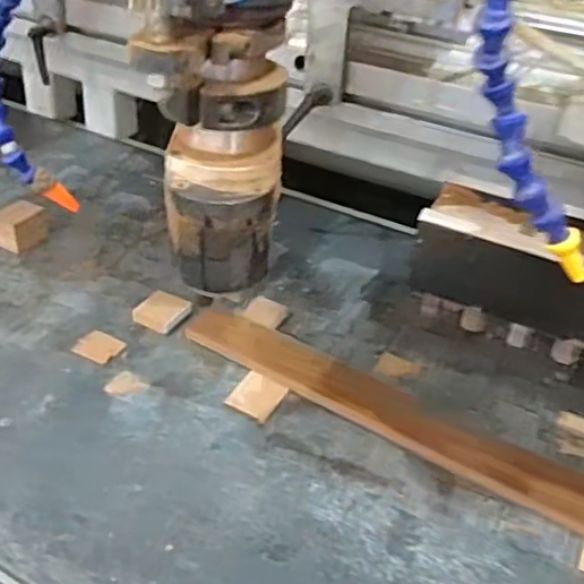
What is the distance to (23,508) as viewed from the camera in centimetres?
46.7

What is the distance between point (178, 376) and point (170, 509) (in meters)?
0.13

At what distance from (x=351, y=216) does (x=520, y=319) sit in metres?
0.41

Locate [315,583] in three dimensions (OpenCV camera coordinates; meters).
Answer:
(0.015, 0.190, 0.436)

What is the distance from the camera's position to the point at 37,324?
0.62m

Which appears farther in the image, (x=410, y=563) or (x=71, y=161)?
(x=71, y=161)

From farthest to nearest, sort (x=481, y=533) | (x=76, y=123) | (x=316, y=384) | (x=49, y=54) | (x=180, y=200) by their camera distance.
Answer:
(x=76, y=123), (x=49, y=54), (x=316, y=384), (x=481, y=533), (x=180, y=200)

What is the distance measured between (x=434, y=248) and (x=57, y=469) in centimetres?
31.8

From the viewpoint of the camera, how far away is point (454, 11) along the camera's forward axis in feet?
2.10

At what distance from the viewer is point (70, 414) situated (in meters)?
0.54

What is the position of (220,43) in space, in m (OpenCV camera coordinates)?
(-0.041, -0.141, 0.368)

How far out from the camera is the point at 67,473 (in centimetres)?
49.0

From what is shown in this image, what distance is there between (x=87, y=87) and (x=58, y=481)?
62.7 cm

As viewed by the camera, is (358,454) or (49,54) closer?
(358,454)

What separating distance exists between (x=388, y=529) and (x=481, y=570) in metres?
0.07

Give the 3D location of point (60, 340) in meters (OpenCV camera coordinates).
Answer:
(-0.213, 0.044, 0.605)

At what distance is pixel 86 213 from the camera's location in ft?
2.55

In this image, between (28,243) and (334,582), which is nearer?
(334,582)

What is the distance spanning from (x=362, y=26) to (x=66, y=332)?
1.400ft

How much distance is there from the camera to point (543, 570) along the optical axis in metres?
0.45

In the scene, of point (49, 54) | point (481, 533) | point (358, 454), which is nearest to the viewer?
point (481, 533)

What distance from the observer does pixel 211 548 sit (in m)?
0.45

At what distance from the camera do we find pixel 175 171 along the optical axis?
0.43 metres
